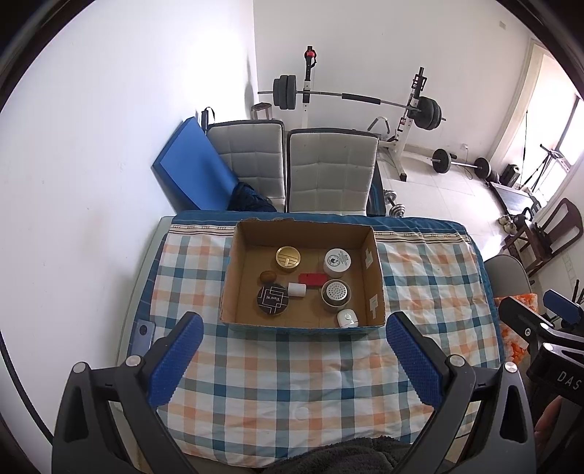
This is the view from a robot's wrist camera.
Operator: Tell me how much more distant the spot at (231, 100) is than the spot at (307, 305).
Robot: That's about 69.6 cm.
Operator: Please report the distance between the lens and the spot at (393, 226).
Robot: Around 66.5 cm.
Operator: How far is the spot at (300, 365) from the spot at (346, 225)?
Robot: Somewhere around 34.9 cm.
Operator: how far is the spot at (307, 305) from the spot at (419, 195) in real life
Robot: It comes to 185.7 cm.
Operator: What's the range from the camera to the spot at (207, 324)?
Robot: Somewhere near 50.3 cm.
